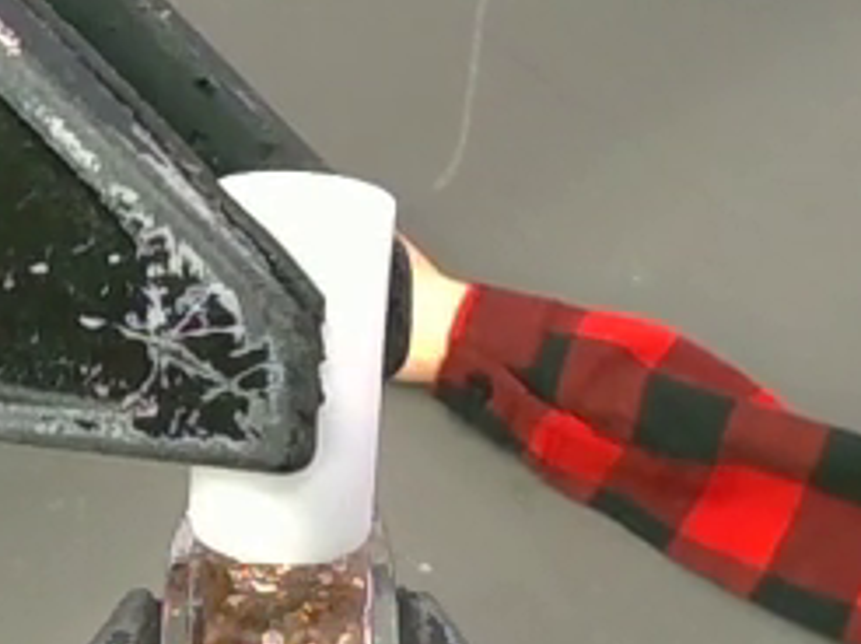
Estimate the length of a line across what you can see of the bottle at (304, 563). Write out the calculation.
Physical span ≈ 2.0 cm
Opposite edges: (169, 563), (390, 563)
Span in the image = 390 − 169 = 221 px
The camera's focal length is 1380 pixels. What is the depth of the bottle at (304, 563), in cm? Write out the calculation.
Depth = focal length × physical span / span in the image = 1380 × 2.0 / 221 = 12.5 cm
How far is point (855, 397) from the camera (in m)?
0.60
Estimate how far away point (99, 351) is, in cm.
10.9
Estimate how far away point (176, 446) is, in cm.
11.0
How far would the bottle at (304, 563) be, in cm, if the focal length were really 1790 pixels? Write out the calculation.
Depth = focal length × physical span / span in the image = 1790 × 2.0 / 221 = 16.2 cm
